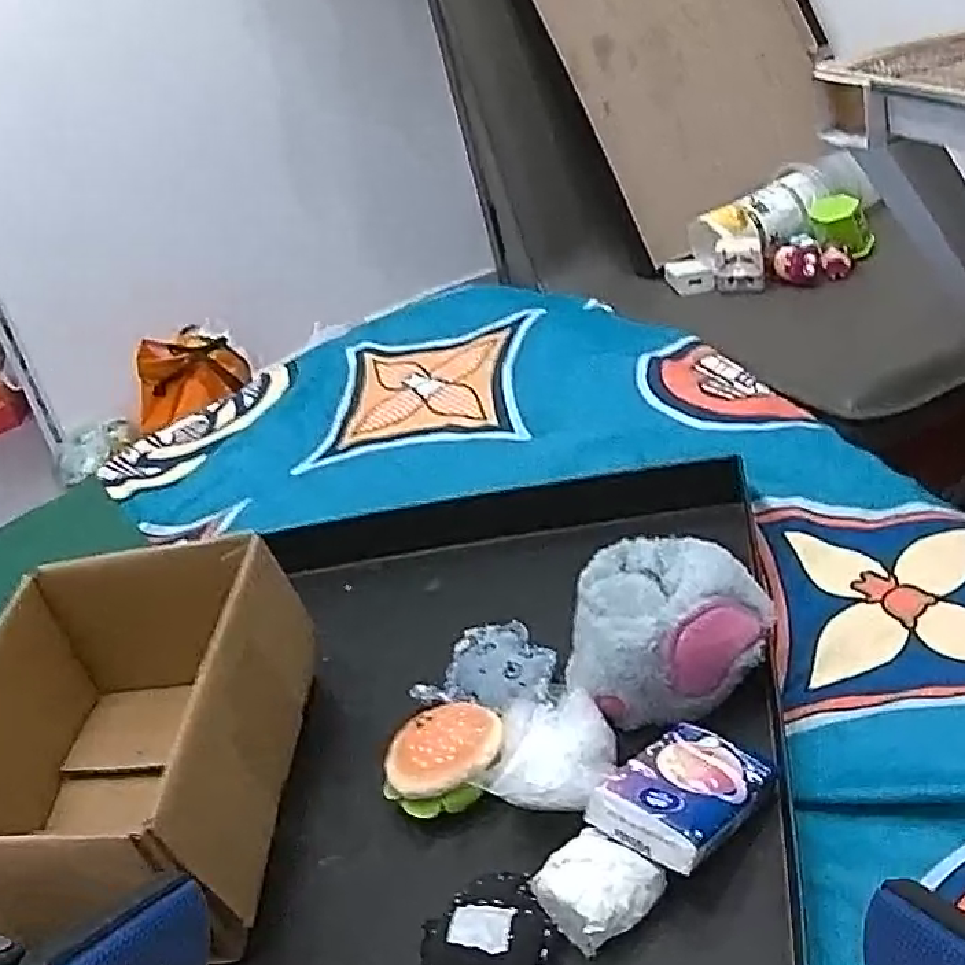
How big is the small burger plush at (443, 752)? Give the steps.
Actual span: about 5.9 cm
Endpoints: (412, 815), (468, 702)
Span in pixels = sqrt((468 - 412)^2 + (815 - 702)^2) = 126 px
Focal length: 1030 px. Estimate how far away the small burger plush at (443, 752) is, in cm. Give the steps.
Depth = focal length * actual span / span in pixels = 1030 * 5.9 / 126 = 48.2 cm
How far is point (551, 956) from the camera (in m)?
0.398
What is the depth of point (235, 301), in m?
1.713
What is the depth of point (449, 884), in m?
0.438
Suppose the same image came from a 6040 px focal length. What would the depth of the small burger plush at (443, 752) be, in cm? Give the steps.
Depth = focal length * actual span / span in pixels = 6040 * 5.9 / 126 = 282.8 cm
